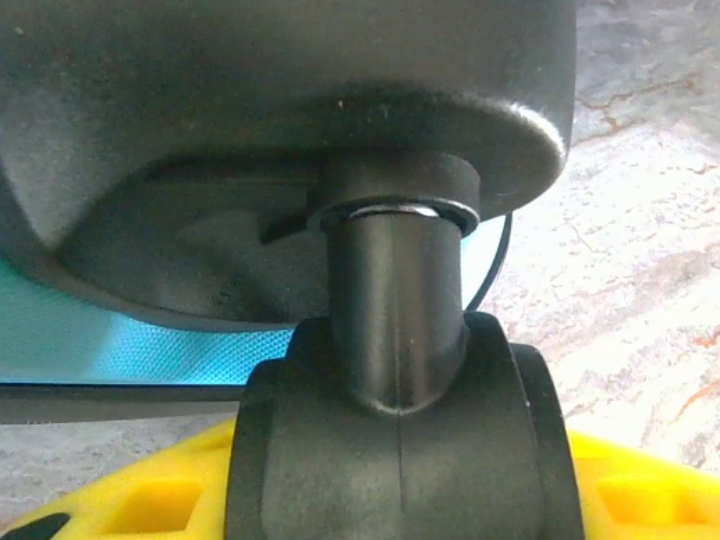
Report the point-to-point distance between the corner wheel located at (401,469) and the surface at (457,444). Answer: roughly 7 millimetres
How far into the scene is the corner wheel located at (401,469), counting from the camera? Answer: roughly 60 millimetres
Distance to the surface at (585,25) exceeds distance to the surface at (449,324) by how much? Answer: roughly 221 millimetres
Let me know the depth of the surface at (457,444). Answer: roughly 61 millimetres
